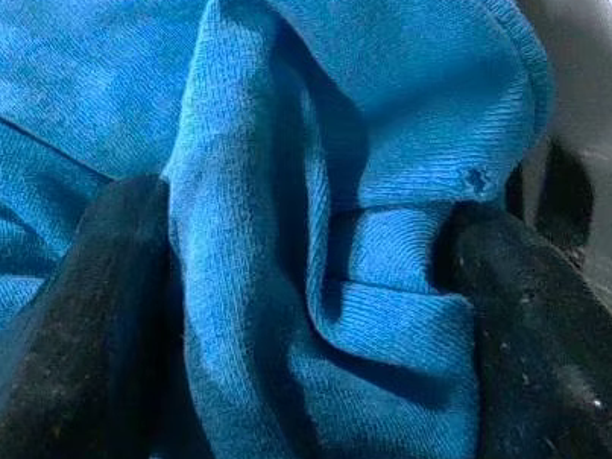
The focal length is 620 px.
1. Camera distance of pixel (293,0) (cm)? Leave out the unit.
7.6
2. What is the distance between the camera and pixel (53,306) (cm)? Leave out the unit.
6.4
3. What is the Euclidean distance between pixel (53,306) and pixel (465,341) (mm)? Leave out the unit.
48
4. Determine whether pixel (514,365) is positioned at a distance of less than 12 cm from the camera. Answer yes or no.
Yes
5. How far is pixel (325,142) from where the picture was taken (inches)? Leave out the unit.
3.4
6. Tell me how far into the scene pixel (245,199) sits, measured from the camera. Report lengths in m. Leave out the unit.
0.074
